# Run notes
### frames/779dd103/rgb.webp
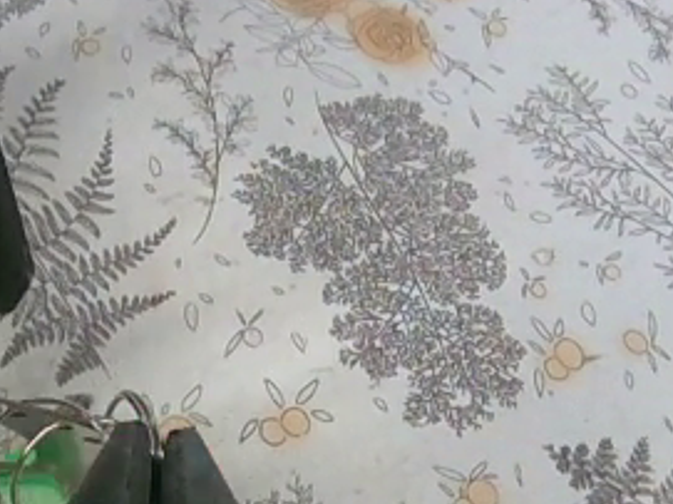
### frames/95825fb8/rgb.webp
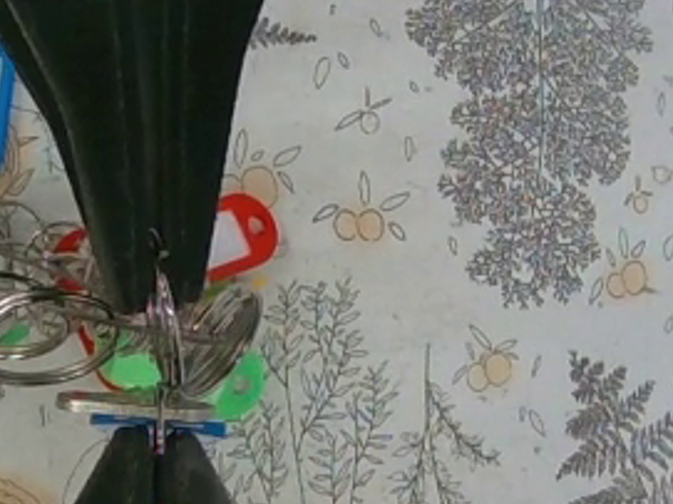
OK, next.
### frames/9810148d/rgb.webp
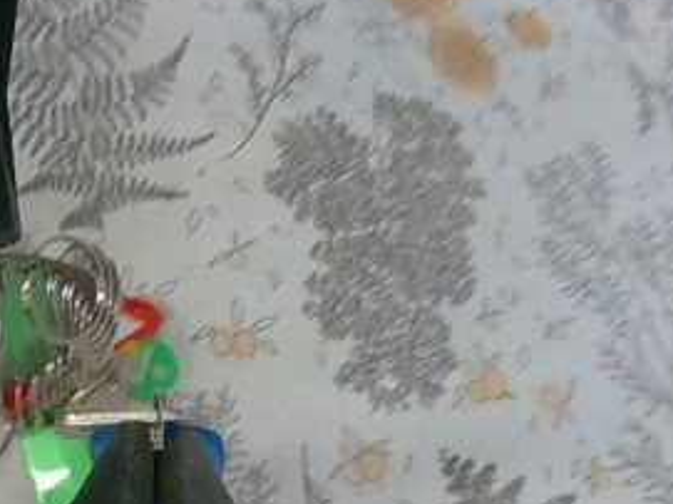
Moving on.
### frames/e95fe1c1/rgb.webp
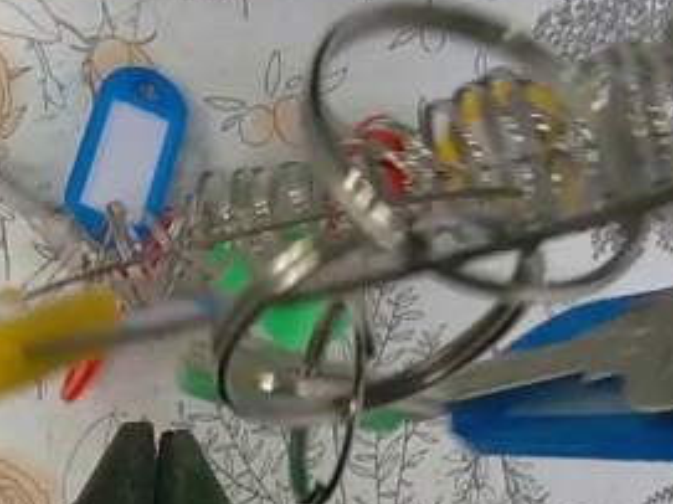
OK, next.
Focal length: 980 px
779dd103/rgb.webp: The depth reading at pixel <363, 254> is 33.9 centimetres.
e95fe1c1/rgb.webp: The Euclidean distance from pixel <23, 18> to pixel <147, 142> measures 4.2 centimetres.
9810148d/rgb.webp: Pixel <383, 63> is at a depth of 40.8 centimetres.
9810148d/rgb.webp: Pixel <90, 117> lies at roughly 34.7 centimetres from the camera.
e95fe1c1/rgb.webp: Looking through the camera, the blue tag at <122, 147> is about 22.4 centimetres away.
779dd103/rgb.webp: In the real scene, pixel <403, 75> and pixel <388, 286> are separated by 9.1 centimetres, point to point.
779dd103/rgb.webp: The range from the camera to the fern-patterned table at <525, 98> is 38.7 centimetres.
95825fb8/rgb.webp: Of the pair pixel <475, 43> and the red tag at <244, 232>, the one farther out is pixel <475, 43>.
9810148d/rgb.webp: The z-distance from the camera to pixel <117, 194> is 34.0 centimetres.
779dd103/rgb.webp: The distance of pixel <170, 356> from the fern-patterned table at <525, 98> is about 17.2 centimetres.
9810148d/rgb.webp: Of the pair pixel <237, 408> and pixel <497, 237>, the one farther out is pixel <497, 237>.
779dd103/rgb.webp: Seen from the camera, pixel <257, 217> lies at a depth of 33.8 centimetres.
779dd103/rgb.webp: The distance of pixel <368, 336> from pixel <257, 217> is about 5.6 centimetres.
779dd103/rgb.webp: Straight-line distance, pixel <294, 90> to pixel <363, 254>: 7.2 centimetres.
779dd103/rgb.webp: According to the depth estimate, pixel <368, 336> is 32.4 centimetres from the camera.
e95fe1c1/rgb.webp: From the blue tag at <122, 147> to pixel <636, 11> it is 14.1 centimetres.
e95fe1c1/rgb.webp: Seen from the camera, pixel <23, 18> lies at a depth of 22.5 centimetres.
